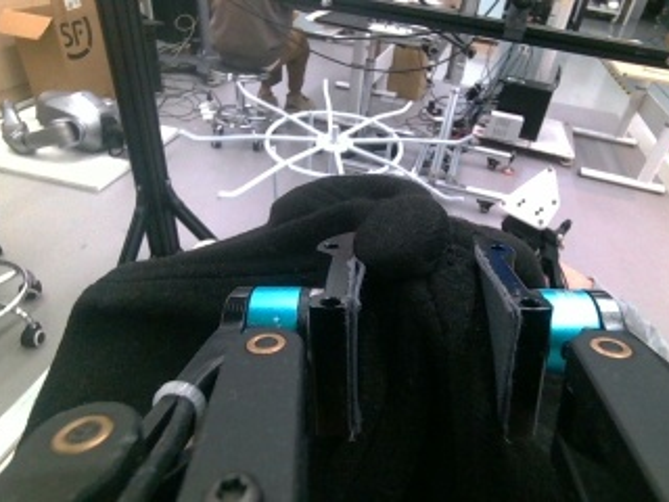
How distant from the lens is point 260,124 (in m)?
2.729

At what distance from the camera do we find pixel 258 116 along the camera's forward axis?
9.005ft

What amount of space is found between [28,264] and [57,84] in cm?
138.0

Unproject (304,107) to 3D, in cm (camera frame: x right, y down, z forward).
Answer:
(-19.3, -94.6, 300.6)

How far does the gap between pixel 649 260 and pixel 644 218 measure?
43.0cm

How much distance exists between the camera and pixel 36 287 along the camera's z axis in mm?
1538

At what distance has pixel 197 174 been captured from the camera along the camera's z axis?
2290 millimetres

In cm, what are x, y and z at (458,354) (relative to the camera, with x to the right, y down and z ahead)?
(2.5, 2.1, 9.0)

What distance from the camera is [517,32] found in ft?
3.220

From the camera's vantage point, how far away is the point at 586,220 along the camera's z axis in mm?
2278

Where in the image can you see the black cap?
[400, 237]

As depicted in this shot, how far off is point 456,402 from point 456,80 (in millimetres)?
2344

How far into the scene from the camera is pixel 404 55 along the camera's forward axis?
129.08 inches

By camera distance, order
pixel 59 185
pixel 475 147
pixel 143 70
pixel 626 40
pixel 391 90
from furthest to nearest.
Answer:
pixel 391 90 > pixel 475 147 > pixel 59 185 > pixel 143 70 > pixel 626 40

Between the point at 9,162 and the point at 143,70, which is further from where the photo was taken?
the point at 9,162

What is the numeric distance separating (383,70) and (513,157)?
3.298 ft

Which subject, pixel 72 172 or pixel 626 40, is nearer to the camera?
pixel 626 40

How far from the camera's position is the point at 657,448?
0.156 ft
